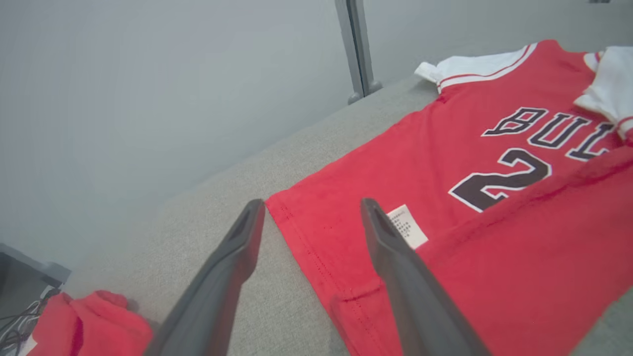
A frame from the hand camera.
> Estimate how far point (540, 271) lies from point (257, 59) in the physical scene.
They're about 57.8 cm apart.
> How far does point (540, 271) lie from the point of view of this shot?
14.6 cm.
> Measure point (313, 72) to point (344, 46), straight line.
Straight line: 10.2 cm.
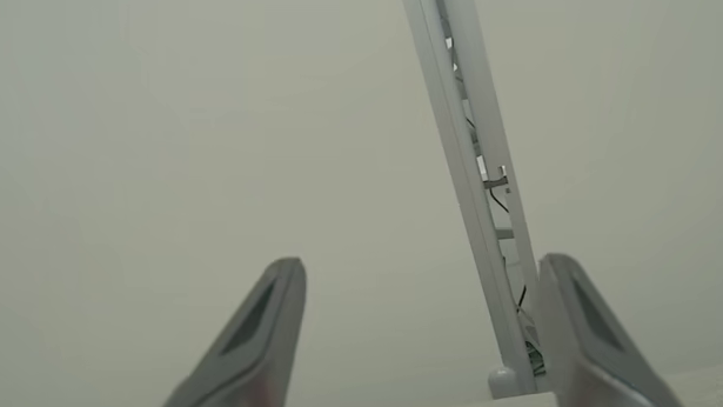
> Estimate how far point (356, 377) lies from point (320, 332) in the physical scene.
They're about 7.9 cm apart.
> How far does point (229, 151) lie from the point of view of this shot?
73.8 cm.
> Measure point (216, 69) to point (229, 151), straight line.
Straight line: 9.7 cm.
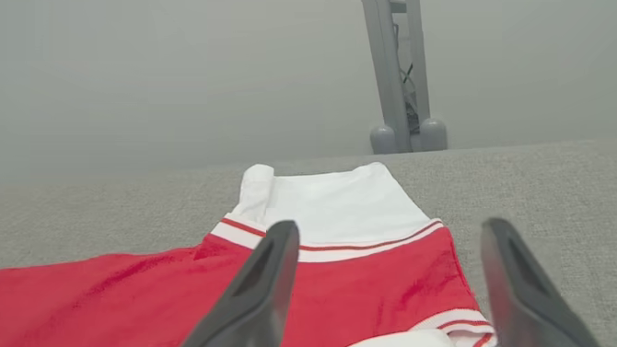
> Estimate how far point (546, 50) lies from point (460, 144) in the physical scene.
They're about 17.8 cm apart.
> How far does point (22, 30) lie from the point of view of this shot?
69.8 cm.
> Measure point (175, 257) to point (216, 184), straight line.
Straight line: 10.9 cm.
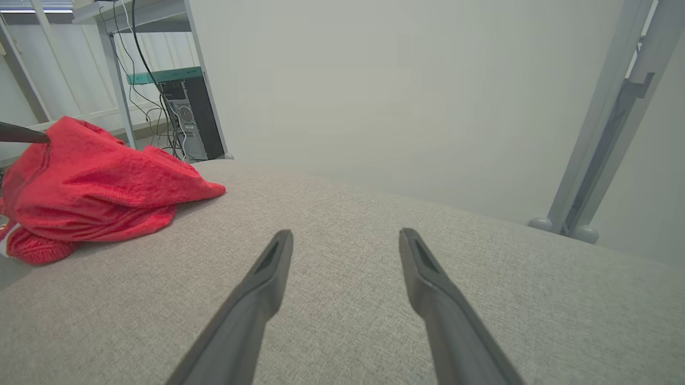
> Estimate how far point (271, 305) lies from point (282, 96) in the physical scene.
They're about 71.7 cm apart.
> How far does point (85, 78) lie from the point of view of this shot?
194.1 cm.
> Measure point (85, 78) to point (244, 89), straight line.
Straight line: 215.7 cm.
